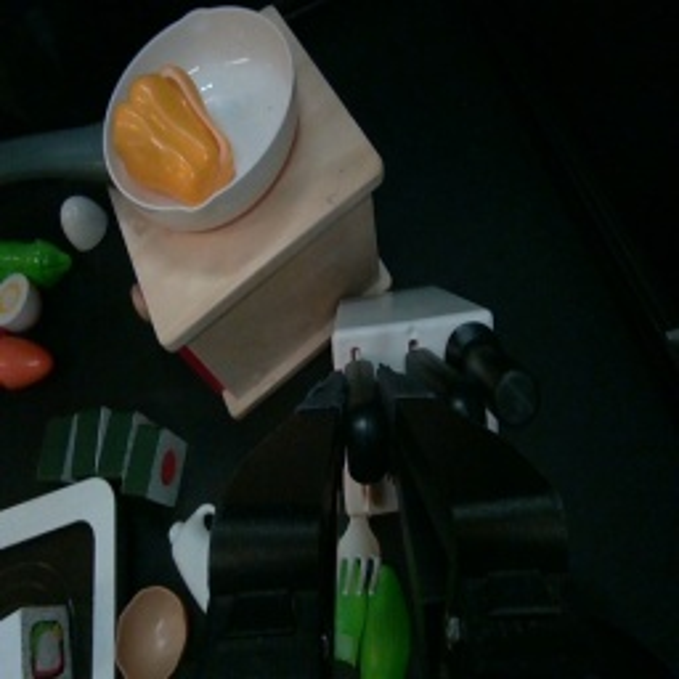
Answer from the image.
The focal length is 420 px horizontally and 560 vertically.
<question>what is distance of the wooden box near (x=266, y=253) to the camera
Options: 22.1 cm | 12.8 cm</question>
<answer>22.1 cm</answer>
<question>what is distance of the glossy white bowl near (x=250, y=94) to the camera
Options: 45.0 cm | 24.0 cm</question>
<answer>24.0 cm</answer>
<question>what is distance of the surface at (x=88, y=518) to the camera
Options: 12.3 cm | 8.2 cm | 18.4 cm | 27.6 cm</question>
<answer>27.6 cm</answer>
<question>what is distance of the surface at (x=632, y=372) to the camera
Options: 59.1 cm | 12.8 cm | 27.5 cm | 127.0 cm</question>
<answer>27.5 cm</answer>
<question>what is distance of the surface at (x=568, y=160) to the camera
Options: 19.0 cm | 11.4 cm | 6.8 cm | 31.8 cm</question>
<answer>31.8 cm</answer>
